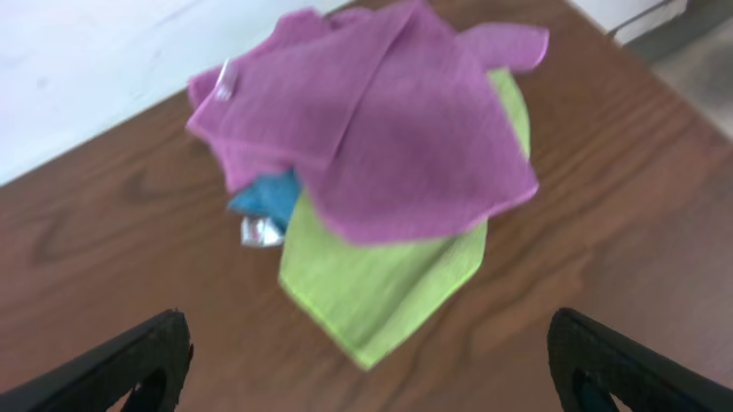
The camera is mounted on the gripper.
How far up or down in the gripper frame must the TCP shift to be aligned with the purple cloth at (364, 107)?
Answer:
0.025 meters up
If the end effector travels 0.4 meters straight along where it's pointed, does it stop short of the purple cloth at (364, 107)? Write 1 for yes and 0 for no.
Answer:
0
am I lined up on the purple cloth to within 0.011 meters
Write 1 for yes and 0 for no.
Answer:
0
